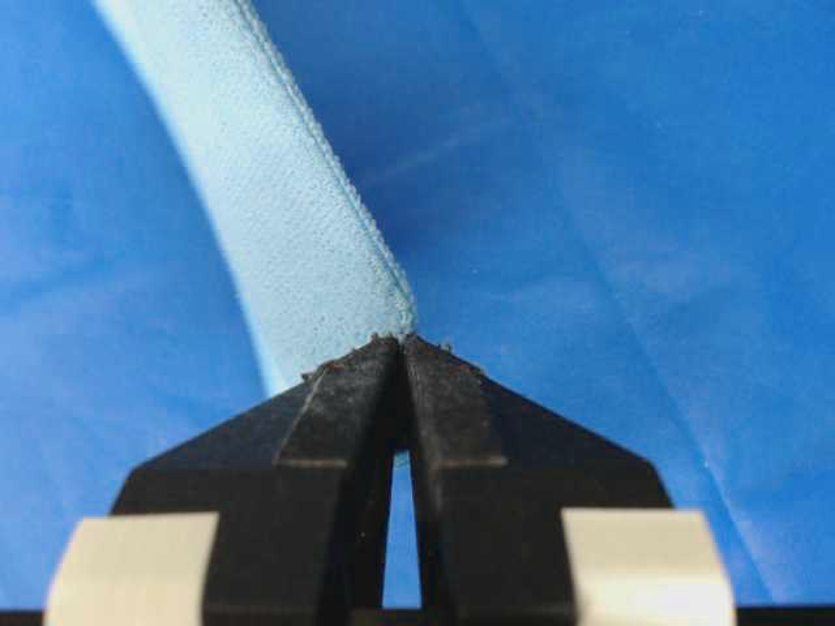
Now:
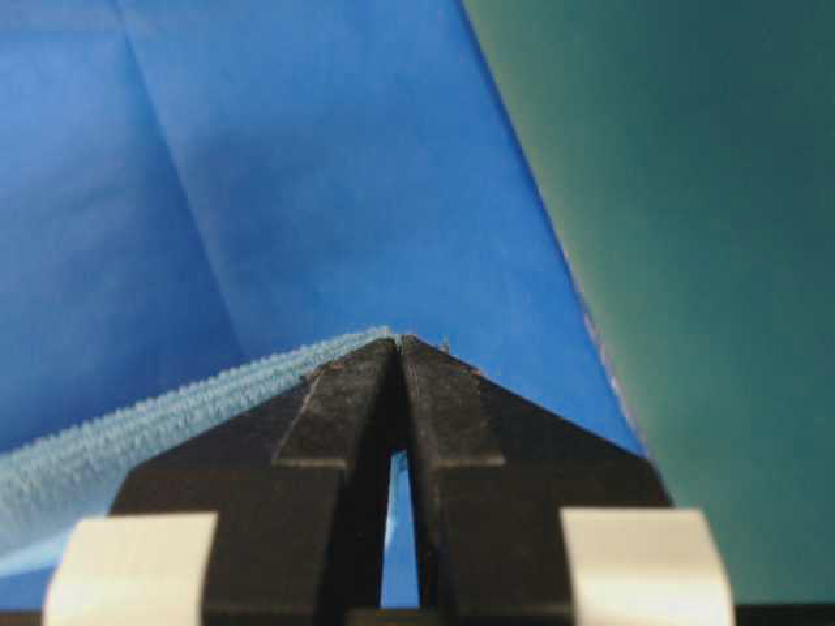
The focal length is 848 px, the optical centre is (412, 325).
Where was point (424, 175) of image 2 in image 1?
out of view
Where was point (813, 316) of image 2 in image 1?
out of view
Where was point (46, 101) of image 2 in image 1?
out of view
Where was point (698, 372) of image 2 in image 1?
out of view
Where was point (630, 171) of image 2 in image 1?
out of view
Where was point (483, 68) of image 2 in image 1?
out of view
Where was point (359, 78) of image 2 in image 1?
out of view
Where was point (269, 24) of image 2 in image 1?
out of view
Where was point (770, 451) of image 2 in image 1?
out of view
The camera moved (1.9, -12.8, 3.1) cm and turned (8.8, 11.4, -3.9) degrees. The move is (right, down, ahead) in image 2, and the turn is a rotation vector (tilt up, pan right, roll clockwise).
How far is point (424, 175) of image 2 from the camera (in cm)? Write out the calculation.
Match in image 1: out of view, so can't triangulate
Depth ≈ 38.8 cm
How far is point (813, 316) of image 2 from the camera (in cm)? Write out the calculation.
Match in image 1: out of view, so can't triangulate
Depth ≈ 37.0 cm
